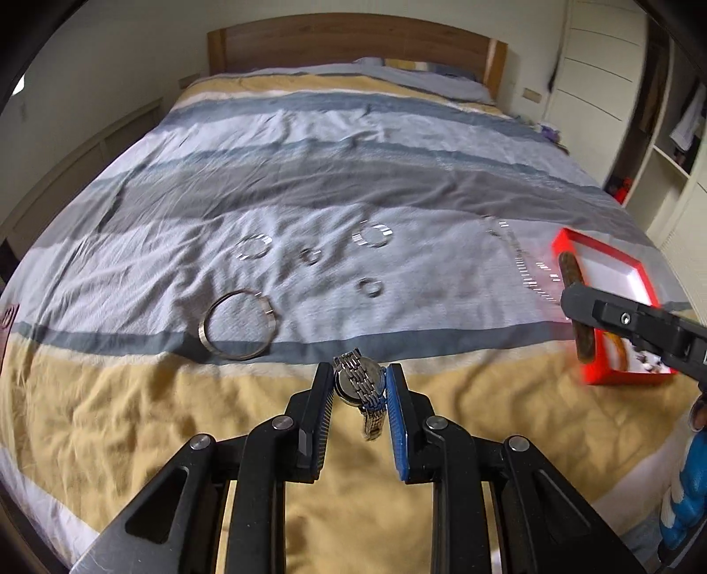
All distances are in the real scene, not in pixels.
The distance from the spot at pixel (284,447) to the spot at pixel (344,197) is 320 mm.
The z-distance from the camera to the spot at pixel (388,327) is 220 mm.
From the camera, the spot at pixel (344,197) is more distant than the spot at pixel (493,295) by 85 mm.
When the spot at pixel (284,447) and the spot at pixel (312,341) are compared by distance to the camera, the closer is the spot at pixel (284,447).
